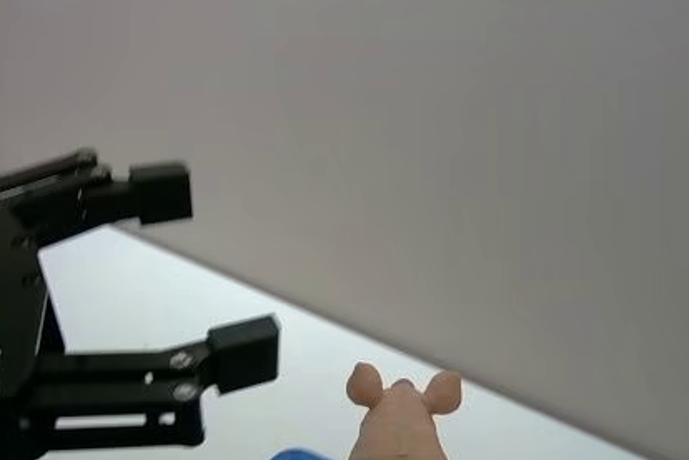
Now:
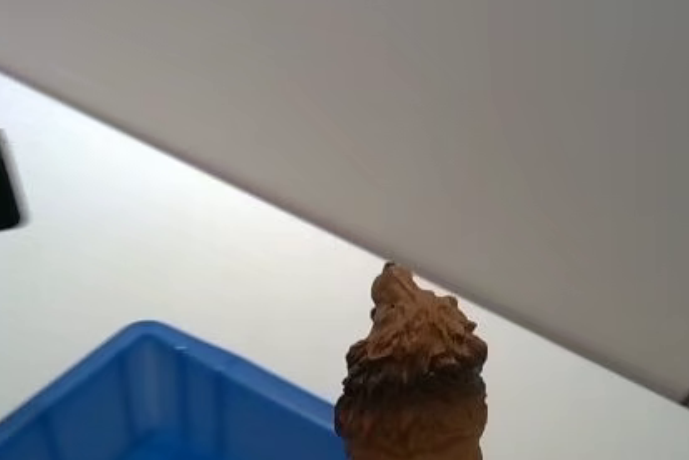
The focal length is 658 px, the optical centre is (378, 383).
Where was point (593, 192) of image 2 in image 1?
[679, 324]
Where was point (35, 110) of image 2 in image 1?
[175, 269]
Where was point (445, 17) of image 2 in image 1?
[535, 184]
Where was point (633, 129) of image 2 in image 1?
out of view
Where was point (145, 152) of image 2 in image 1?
[267, 300]
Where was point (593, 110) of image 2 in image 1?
[673, 254]
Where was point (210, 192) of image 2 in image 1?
[324, 333]
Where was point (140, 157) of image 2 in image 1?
[263, 305]
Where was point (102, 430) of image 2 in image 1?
out of view
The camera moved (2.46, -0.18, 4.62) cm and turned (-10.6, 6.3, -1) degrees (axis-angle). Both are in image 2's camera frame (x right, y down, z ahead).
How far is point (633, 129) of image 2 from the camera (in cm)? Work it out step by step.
In image 1: out of view, so can't triangulate
Depth by eye ≈ 38.2 cm
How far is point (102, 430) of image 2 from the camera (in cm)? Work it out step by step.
In image 1: out of view, so can't triangulate
Depth by eye ≈ 31.8 cm
